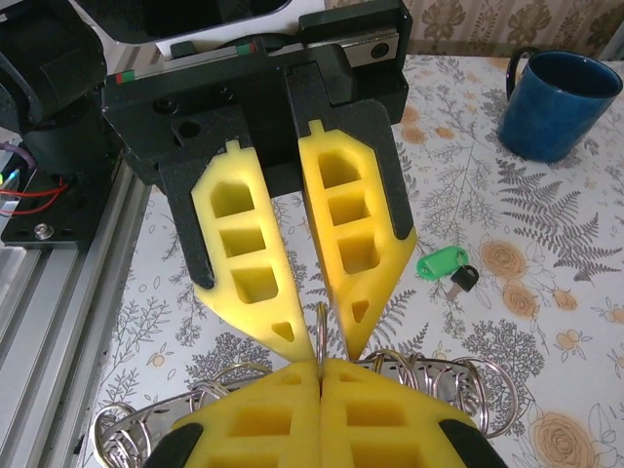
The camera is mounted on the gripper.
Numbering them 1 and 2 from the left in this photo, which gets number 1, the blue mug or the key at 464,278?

the key

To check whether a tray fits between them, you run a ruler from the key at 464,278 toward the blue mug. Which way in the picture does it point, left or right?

right

